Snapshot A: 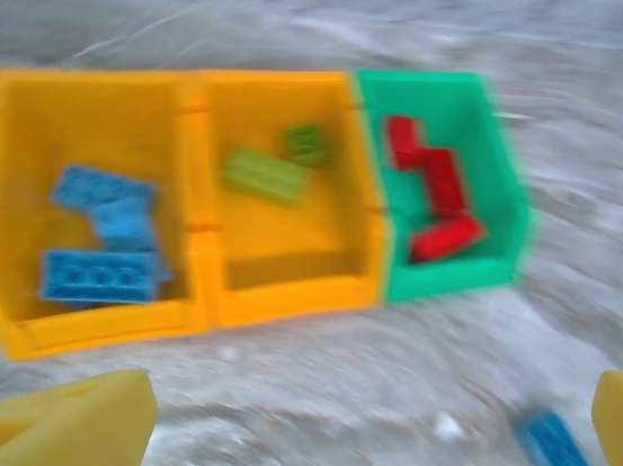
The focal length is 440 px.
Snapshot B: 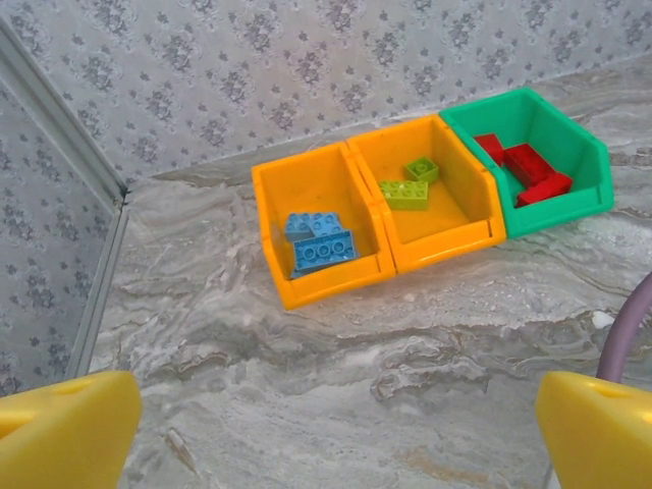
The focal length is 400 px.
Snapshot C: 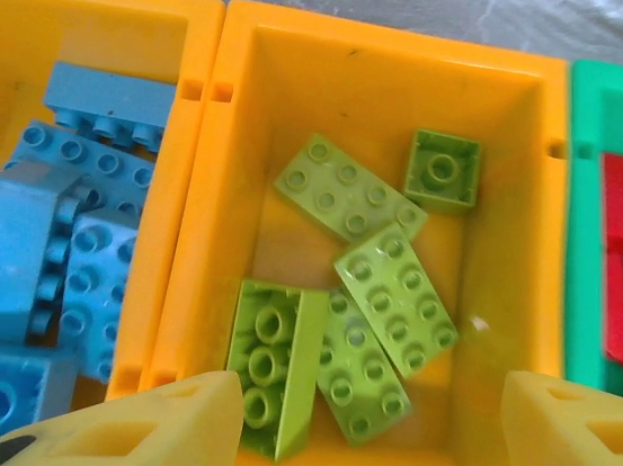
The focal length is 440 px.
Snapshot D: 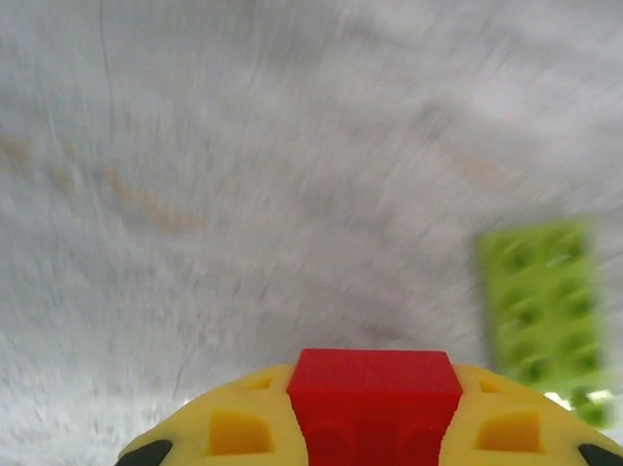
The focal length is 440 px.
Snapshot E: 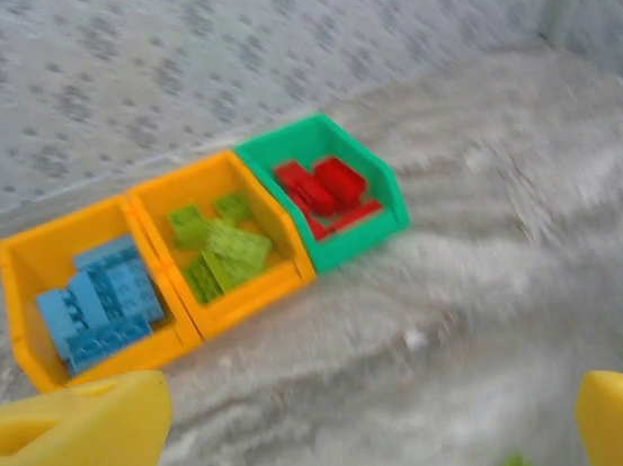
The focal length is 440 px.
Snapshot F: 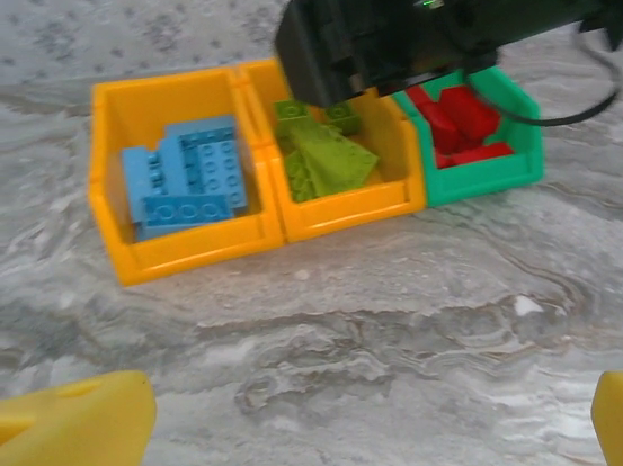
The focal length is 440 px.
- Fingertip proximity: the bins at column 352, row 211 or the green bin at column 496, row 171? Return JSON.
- {"estimate": "bins"}
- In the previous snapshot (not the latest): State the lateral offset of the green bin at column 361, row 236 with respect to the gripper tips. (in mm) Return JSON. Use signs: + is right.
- {"right_mm": -11}
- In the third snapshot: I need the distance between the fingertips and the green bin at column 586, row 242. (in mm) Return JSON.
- {"estimate_mm": 91}
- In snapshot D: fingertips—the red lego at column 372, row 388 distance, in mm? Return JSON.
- {"estimate_mm": 20}
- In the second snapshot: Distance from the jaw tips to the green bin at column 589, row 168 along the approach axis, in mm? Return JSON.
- {"estimate_mm": 352}
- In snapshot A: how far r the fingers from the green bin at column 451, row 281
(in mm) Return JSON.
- {"estimate_mm": 268}
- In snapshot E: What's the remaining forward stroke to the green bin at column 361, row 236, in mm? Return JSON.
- {"estimate_mm": 345}
